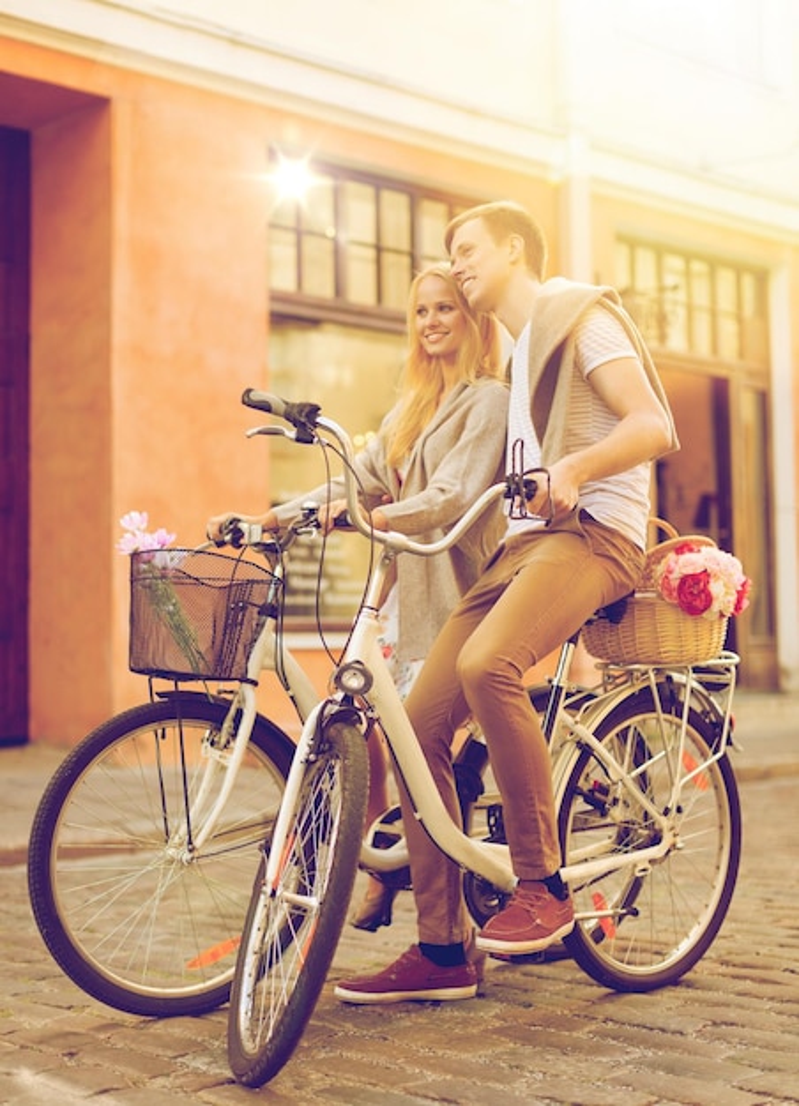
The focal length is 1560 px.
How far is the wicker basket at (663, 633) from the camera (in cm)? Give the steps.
Edges: (583, 629), (726, 633)
Actual size ≈ 35.0 cm
Size in pixels = sqrt((726 - 583)^2 + (633 - 629)^2) = 143 px
Distance = focal length * actual size / size in pixels = 1560 * 35.0 / 143 = 381.8 cm
